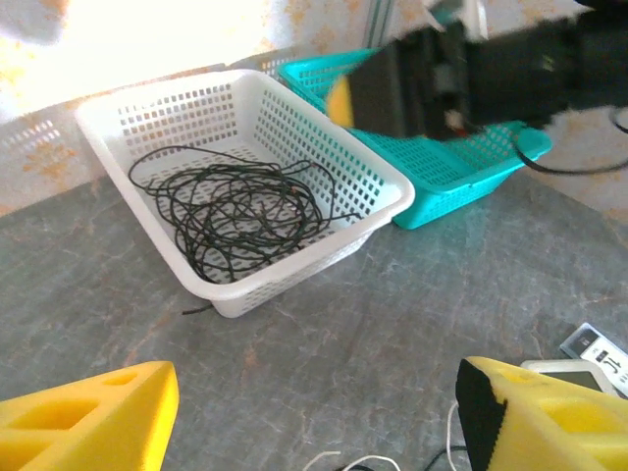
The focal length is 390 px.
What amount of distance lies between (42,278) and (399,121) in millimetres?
400

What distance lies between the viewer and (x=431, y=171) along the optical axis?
62.3cm

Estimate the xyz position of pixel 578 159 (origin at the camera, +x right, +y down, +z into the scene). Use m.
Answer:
(0.452, -0.129, 0.642)

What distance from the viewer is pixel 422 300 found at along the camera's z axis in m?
0.446

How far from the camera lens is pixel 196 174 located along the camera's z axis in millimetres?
539

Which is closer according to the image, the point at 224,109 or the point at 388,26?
the point at 224,109

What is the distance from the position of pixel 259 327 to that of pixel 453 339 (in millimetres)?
209

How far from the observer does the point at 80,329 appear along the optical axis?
37.5 cm

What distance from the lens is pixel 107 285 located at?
0.413 m

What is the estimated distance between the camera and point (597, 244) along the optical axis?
0.549 meters

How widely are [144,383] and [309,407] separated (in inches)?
11.76

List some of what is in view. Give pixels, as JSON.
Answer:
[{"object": "wht basket", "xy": [245, 294]}]

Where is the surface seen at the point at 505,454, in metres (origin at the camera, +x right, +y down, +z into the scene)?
(0.036, 0.040, 0.070)

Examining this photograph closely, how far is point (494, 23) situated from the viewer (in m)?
0.638

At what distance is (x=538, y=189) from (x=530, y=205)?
51 mm

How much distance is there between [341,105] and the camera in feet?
0.843

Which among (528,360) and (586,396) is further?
(528,360)

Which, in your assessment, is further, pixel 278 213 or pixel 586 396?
pixel 278 213
